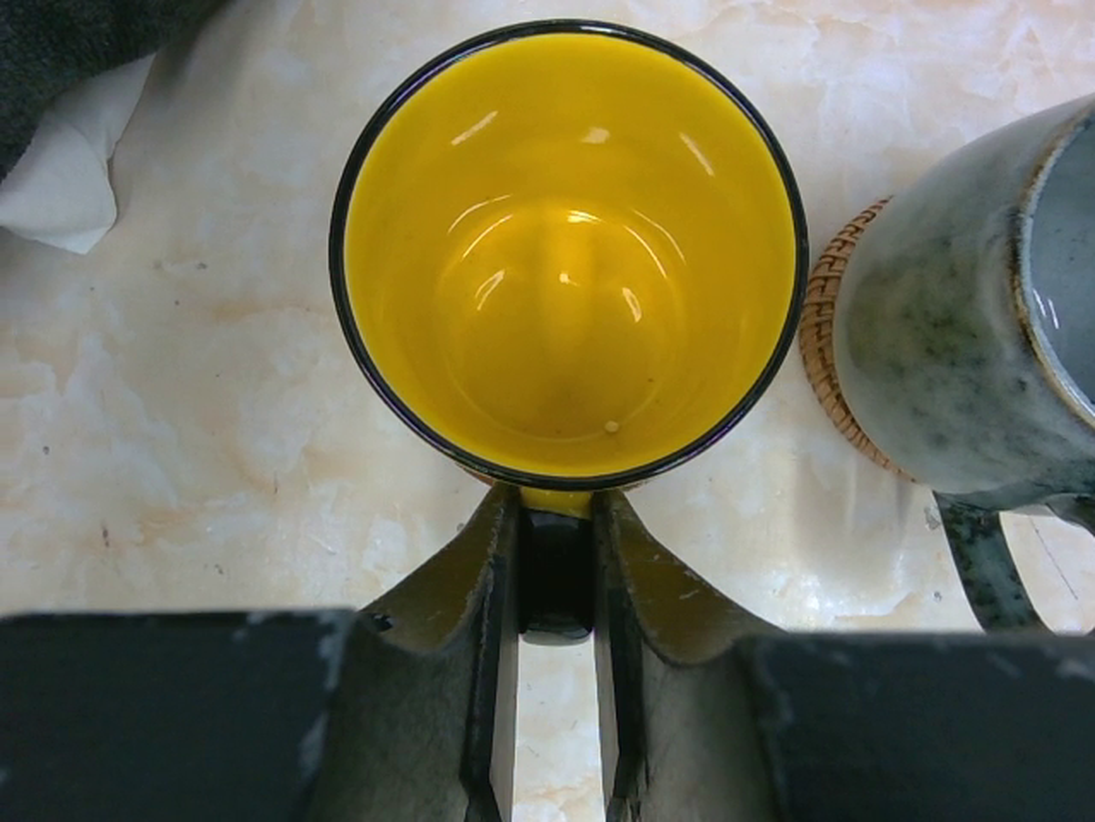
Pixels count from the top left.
Question: For the yellow cup and the woven tan coaster, which is farther from the camera?
Answer: the woven tan coaster

Question: Would you say the yellow cup is wider than 200mm? Answer yes or no.
Answer: no

